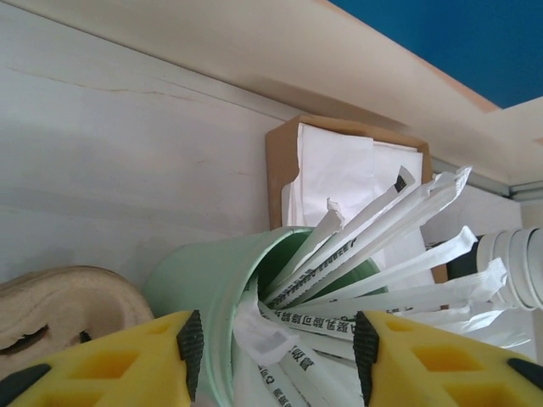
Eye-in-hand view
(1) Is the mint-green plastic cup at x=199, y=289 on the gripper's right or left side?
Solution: left
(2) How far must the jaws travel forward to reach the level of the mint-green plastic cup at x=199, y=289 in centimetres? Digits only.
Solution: 6.5
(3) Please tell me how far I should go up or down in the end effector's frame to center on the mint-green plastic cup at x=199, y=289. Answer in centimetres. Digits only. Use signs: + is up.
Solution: -4.2
